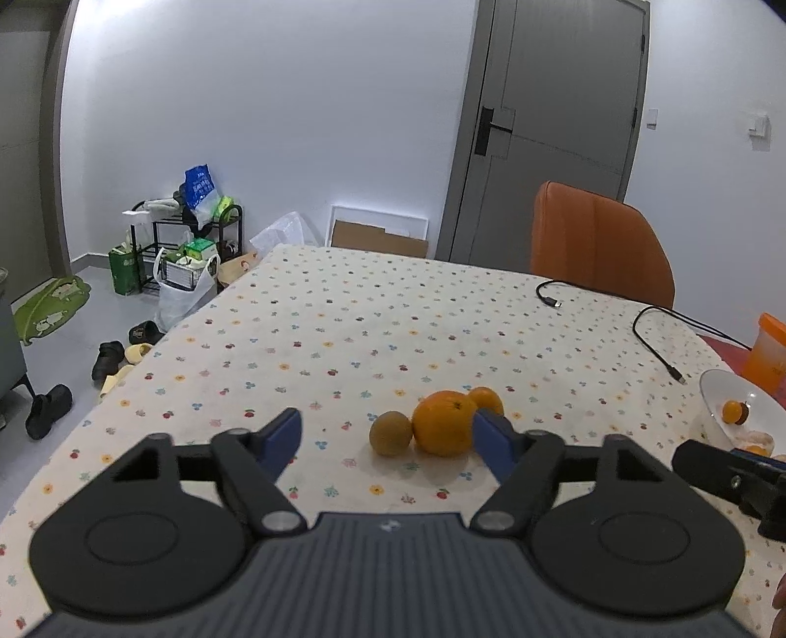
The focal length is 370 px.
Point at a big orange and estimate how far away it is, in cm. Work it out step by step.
Position in the image: (443, 415)
Endpoints: (438, 455), (447, 390)
Size in the image = √((447 − 438)² + (455 − 390)²) = 66 px
True size ≈ 3.8 cm
Depth = focal length × true size ÷ size in the image = 370 × 3.8 ÷ 66 = 21.3 cm
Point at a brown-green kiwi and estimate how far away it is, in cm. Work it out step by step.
Position in the image: (391, 430)
Endpoints: (382, 455), (399, 412)
Size in the image = √((399 − 382)² + (455 − 412)²) = 46 px
True size ≈ 2.7 cm
Depth = focal length × true size ÷ size in the image = 370 × 2.7 ÷ 46 = 21.7 cm
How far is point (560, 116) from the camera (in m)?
1.33
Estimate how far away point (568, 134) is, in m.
1.36
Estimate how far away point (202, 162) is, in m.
1.55
